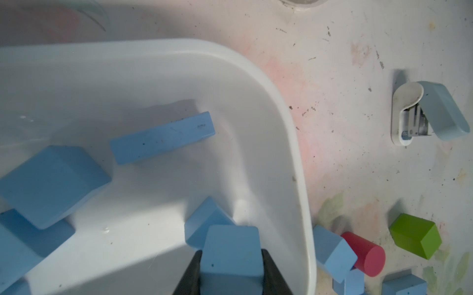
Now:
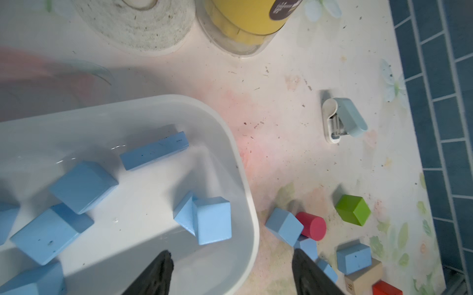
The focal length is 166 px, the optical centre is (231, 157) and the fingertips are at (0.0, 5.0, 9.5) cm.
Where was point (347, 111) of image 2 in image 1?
[441, 102]
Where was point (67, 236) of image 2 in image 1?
[23, 262]
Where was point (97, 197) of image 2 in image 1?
[72, 203]
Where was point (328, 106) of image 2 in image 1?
[406, 93]
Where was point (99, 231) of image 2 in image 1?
[81, 245]
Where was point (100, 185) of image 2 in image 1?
[78, 186]
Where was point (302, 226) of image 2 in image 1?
[356, 257]
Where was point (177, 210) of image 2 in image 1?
[190, 224]
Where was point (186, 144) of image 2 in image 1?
[211, 132]
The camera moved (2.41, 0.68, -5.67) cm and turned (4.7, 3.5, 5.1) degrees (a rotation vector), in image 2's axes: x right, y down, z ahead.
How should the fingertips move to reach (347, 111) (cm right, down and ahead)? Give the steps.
Same point in image 1: (441, 102)
Lens distortion: small
Without the rotation = (441, 102) rotated by (-4.7, -3.5, -5.1) degrees = (407, 104)
Shift in x = 407 − 347 = 60 px
Pixels from centre = 407 − 231 = 176 px
Depth = (focal length × move right − pixels from centre × move ahead) / shift = (166 × 2.41 − 176 × (-5.67)) / 60 = (400.06 − (-997.92)) / 60 = 1397.98 / 60 = 23.3 cm
Right of the camera ≈ 16.4 cm
Down from the camera ≈ -6.2 cm
From the fingertips = (right, down, depth) − fingertips = (16.4, -6.2, 23.3) − (0.0, 5.0, 9.5) = (16.4, -11.2, 13.8) cm
Between the fingers? no
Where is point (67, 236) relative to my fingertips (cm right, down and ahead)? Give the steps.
Same point in image 1: (23, 262)
Lens distortion: small
Without the rotation = (23, 262) rotated by (-4.7, -3.5, -5.1) degrees = (-8, 315)
Shift in y = 315 − 236 = 79 px
Pixels from centre = 315 − 157 = 158 px
Depth = (focal length × move down − pixels from centre × move ahead) / shift = (166 × 0.68 − 158 × (-5.67)) / 79 = (112.88 − (-895.86)) / 79 = 1008.74 / 79 = 12.8 cm
Right of the camera ≈ -12.7 cm
Down from the camera ≈ 5.7 cm
From the fingertips = (right, down, depth) − fingertips = (-12.7, 5.7, 12.8) − (0.0, 5.0, 9.5) = (-12.7, 0.7, 3.3) cm
Between the fingers? no
